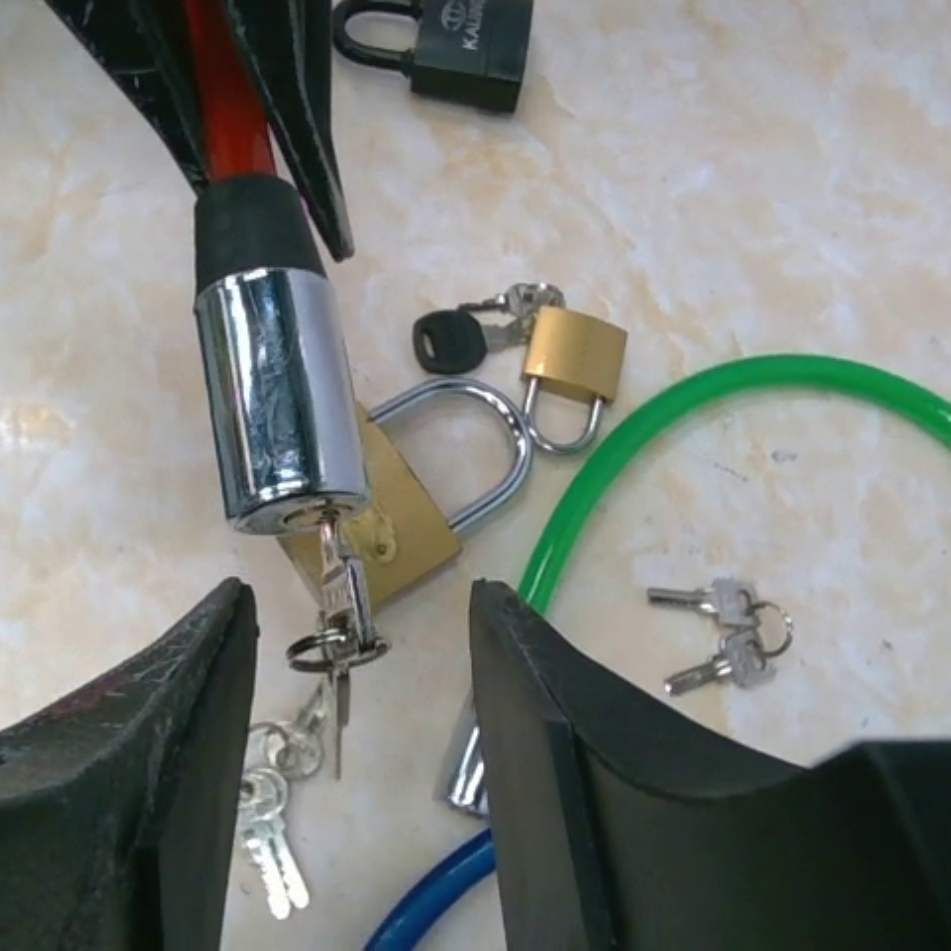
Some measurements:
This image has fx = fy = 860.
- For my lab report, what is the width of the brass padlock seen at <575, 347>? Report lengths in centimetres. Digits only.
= 3.6
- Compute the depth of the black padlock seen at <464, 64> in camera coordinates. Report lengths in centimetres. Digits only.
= 36.2
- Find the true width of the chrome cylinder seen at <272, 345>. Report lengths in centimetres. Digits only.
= 2.3
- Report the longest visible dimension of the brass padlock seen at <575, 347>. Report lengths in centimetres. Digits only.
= 5.5
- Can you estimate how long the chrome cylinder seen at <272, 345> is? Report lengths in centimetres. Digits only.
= 4.3
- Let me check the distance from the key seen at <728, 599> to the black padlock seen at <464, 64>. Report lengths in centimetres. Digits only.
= 24.3
